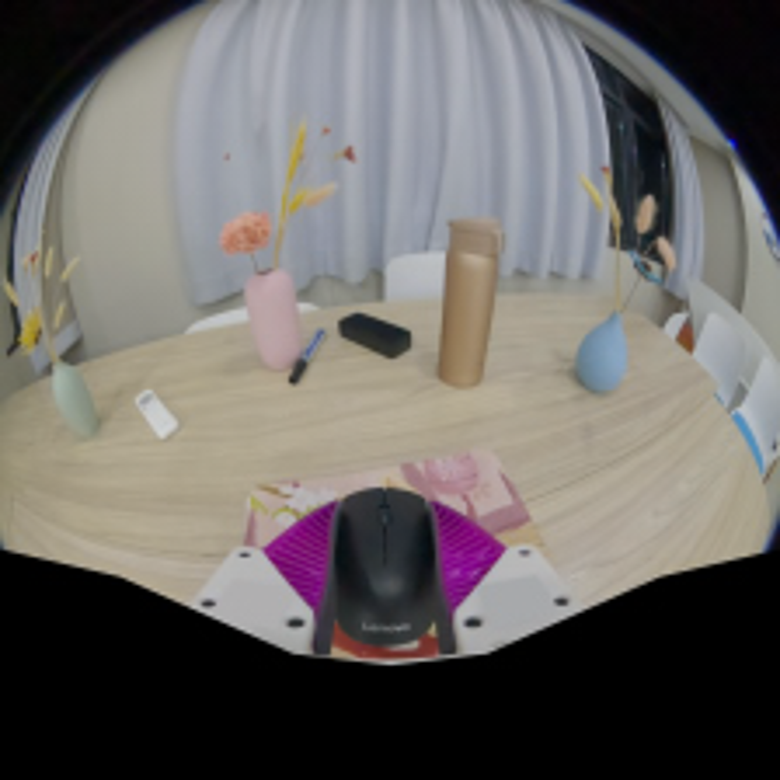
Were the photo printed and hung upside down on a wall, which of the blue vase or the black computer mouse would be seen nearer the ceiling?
The black computer mouse.
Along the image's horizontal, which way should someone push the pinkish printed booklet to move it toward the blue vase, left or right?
Right.
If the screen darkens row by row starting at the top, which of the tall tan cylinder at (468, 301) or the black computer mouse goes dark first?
The tall tan cylinder.
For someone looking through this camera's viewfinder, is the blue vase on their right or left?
Right.
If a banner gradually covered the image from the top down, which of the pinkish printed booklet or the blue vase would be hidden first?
The blue vase.
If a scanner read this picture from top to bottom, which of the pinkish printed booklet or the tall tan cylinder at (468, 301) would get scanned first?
The tall tan cylinder.
